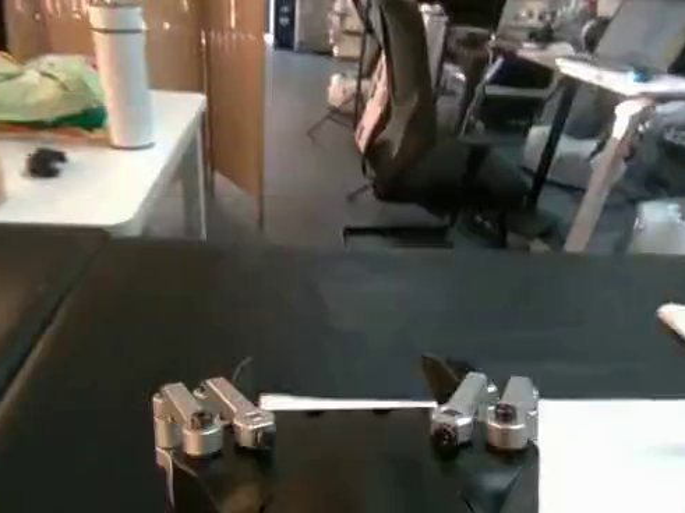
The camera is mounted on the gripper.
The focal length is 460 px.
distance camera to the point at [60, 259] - 17.0 inches
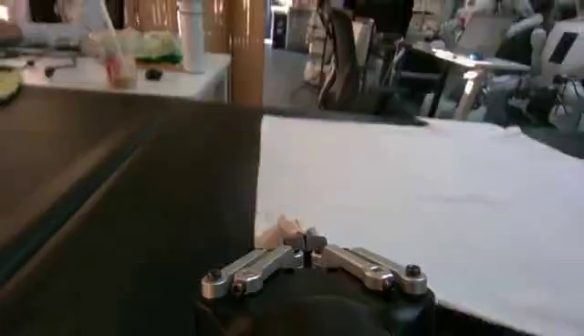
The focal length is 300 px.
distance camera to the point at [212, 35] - 87.3 inches
